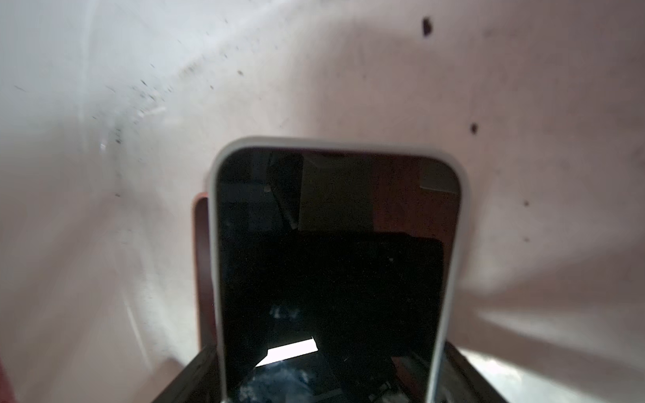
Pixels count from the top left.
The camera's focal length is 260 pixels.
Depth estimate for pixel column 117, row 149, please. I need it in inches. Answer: ~7.7 in
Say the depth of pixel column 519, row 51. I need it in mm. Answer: ~72 mm
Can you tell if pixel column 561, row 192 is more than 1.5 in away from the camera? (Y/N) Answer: Y
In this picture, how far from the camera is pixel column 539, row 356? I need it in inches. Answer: ~3.3 in
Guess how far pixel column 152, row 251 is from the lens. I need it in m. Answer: ~0.205 m
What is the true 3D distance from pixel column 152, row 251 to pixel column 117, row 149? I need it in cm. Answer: ~7.5 cm
